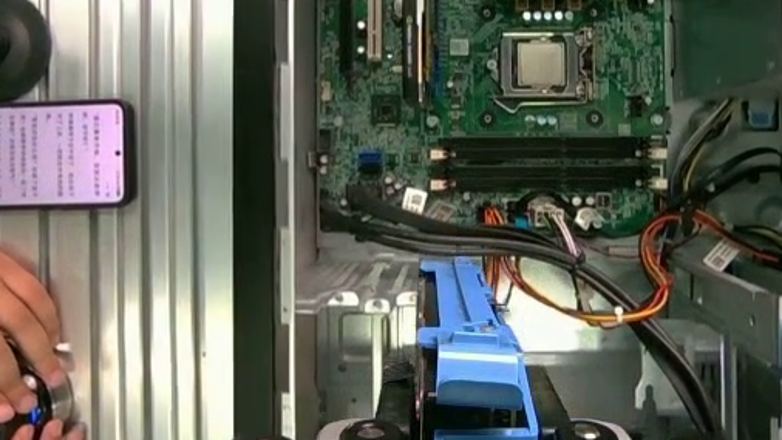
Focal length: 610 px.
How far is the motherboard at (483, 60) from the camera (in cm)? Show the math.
Actual size ≈ 24.4 cm
Opposite edges: (320, 51), (667, 72)
Size in pixels = sqrt((667 - 320)^2 + (72 - 51)^2) = 348 px
Depth = focal length * actual size / size in pixels = 610 * 24.4 / 348 = 42.8 cm
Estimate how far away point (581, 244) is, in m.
0.426
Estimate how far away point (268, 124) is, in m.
0.277
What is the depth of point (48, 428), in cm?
42.9
